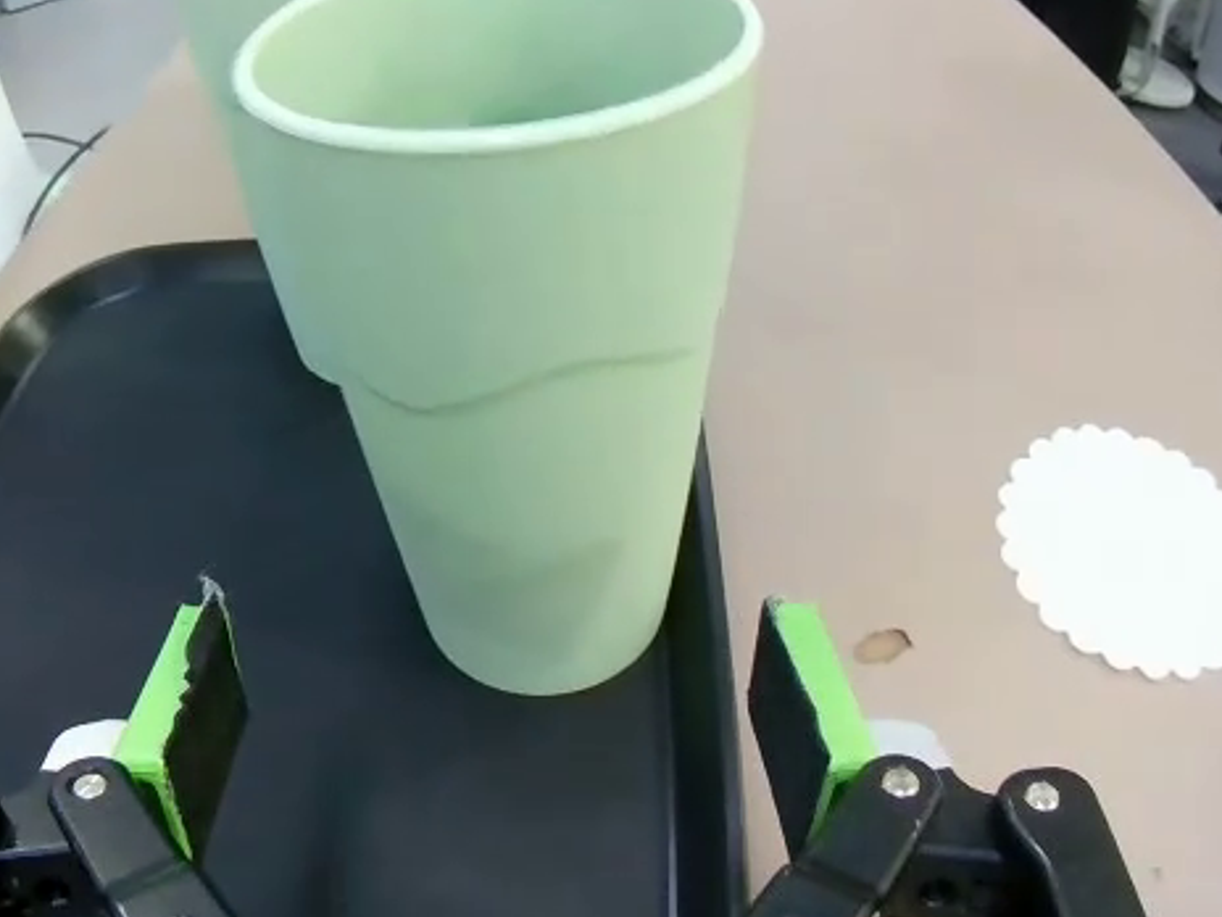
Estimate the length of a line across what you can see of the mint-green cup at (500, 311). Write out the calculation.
True size: about 7.1 cm
Edges: (295, 285), (713, 338)
Apparent size = sqrt((713 - 295)^2 + (338 - 285)^2) = 421 px
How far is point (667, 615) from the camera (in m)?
0.242
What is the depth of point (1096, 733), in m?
0.196
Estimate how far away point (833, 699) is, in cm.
10.6
